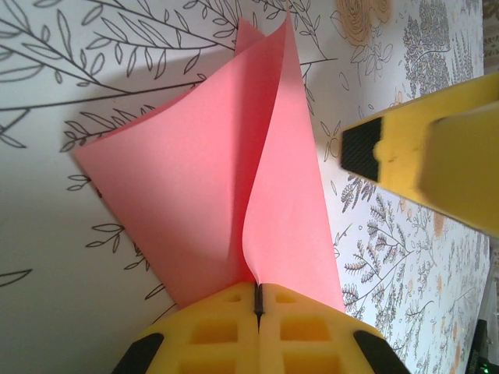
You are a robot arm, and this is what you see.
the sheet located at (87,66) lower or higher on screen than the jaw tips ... Higher
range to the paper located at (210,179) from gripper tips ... 4.0 centimetres
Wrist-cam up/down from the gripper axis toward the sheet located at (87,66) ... Up
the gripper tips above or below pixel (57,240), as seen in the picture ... Below
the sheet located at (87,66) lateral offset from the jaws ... 3.7 centimetres left
